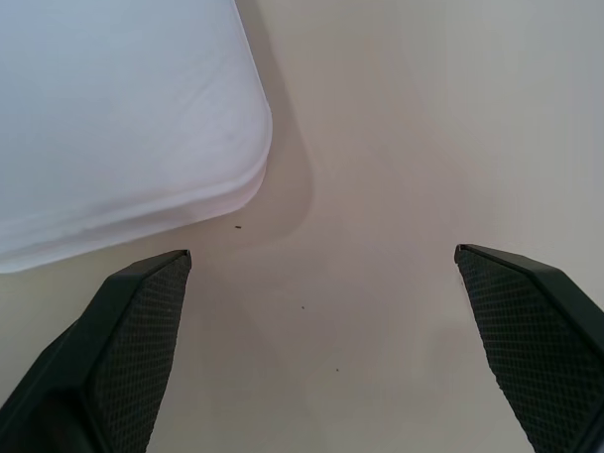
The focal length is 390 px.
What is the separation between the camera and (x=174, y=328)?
3.47 inches

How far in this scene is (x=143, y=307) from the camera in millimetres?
70

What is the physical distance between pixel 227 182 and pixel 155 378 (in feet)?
0.159

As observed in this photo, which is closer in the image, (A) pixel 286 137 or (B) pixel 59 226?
(B) pixel 59 226

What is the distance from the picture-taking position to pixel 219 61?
10.8 centimetres

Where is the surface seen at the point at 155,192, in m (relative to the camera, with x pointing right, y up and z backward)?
(-0.035, 0.008, -0.094)

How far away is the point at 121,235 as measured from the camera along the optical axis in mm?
100

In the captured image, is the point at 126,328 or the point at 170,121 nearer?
the point at 126,328

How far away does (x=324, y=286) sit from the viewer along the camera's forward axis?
112 mm

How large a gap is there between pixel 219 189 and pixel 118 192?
2.4 cm

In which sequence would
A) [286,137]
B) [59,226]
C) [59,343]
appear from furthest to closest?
[286,137] → [59,226] → [59,343]

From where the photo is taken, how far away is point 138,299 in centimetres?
6.9

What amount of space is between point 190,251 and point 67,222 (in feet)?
0.102

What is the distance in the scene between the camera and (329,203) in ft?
0.396

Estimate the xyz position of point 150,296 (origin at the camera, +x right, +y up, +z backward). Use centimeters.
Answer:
(-2.9, -1.4, -7.5)

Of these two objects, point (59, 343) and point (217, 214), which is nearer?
point (59, 343)

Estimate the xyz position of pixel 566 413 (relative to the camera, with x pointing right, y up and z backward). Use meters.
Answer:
(0.043, -0.031, -0.064)

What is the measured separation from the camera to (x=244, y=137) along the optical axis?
10.4 cm

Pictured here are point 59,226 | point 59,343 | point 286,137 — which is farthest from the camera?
point 286,137

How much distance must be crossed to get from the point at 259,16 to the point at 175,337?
10.9cm

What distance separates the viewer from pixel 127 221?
9.4cm

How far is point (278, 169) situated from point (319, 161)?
1.4cm

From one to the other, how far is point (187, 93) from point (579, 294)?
0.099m
